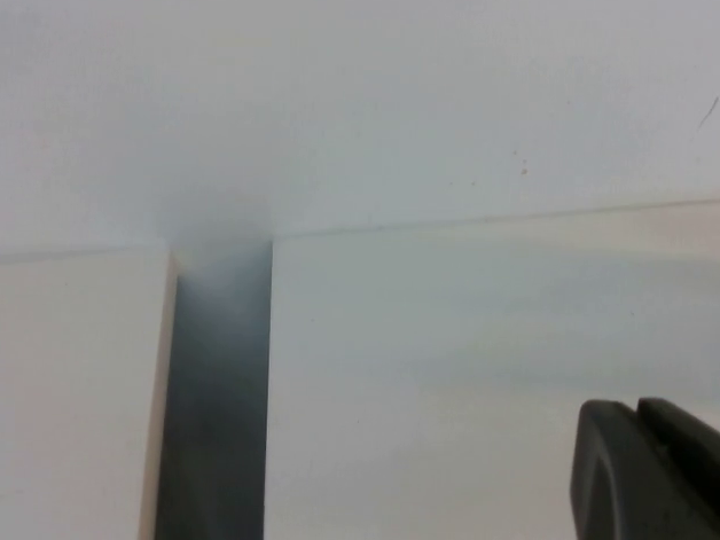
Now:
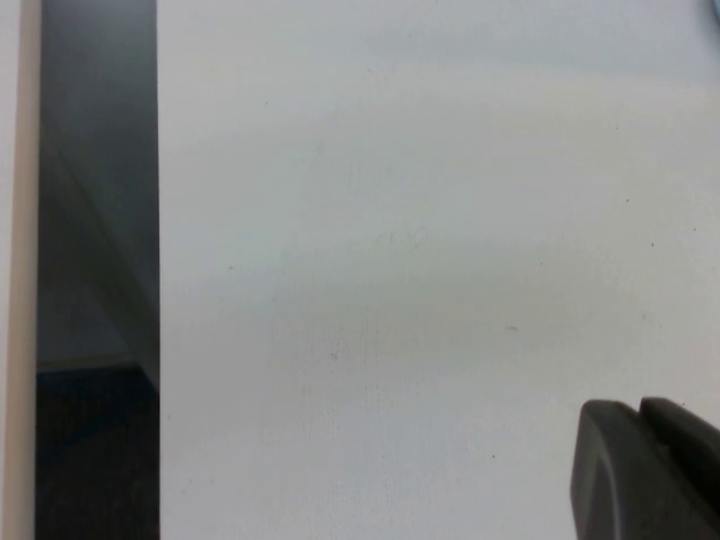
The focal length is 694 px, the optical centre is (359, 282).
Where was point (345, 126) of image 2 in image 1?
[416, 445]
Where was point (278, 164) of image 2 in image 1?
[356, 481]
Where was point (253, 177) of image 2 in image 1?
[335, 493]
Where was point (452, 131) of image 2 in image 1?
[512, 451]
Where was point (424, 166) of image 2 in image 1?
[488, 485]
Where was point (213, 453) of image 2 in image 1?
out of view
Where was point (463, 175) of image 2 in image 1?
[525, 495]
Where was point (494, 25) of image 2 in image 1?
[543, 353]
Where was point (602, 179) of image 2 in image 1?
hidden
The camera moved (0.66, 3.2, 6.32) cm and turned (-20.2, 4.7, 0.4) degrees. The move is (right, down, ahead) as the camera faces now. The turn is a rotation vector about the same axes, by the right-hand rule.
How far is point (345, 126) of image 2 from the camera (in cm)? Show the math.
In image 1: (416, 445)
Lens distortion: small
With the camera's turn undone = (416, 445) rotated by (20.2, -4.7, -0.4) degrees = (358, 197)
Shift in y = 197 - 126 = 71 px
Pixels from centre = 197 - 282 = -85 px
Depth = (focal length · move down - pixels from centre · move ahead) / shift = (694 · 3.2 - (-85) · 6.32) / 71 = (2220.8 - (-537.2)) / 71 = 2758 / 71 = 38.8 cm
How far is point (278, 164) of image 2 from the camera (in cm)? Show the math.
In image 1: (356, 481)
Lens distortion: small
With the camera's turn undone = (356, 481) rotated by (20.2, -4.7, -0.4) degrees = (300, 231)
Shift in y = 231 - 164 = 67 px
Pixels from centre = 231 - 282 = -51 px
Depth = (focal length · move down - pixels from centre · move ahead) / shift = (694 · 3.2 - (-51) · 6.32) / 67 = (2220.8 - (-322.32)) / 67 = 2543.12 / 67 = 38.0 cm
